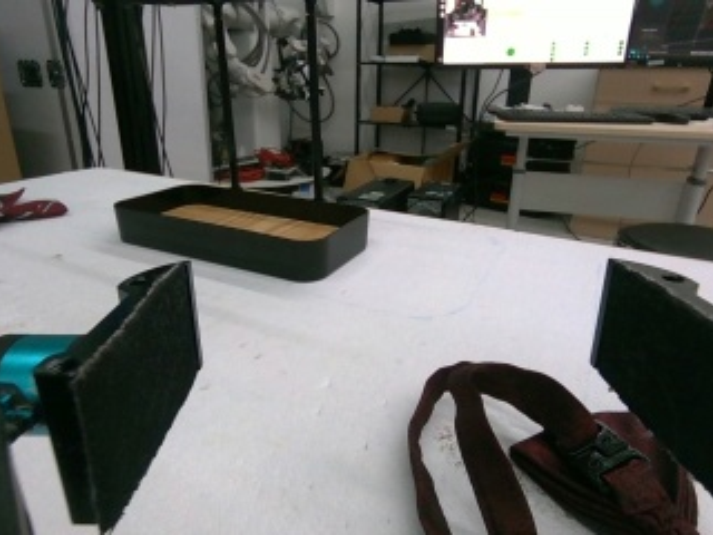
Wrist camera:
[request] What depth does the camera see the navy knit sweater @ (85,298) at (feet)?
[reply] This photo doesn't show any navy knit sweater.
[request] camera to the point at (279,96) longer than camera to the point at (486,498)? Return a boolean.
[reply] true
[request] which one is more distant the point at (386,467) or the point at (388,239)
[reply] the point at (388,239)
